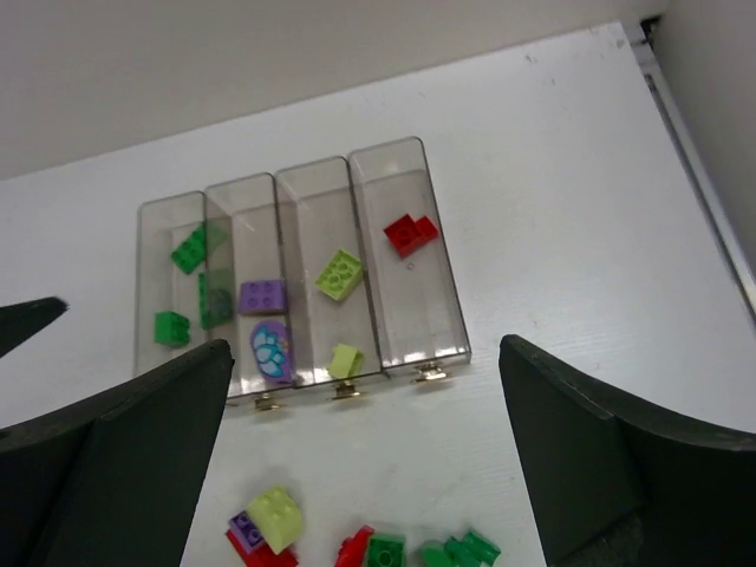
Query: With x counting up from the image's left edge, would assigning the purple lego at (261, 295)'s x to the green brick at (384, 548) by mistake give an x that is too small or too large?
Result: too small
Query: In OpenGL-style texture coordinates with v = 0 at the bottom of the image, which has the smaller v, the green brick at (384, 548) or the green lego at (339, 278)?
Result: the green brick
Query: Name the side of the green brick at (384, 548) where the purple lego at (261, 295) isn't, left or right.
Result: right
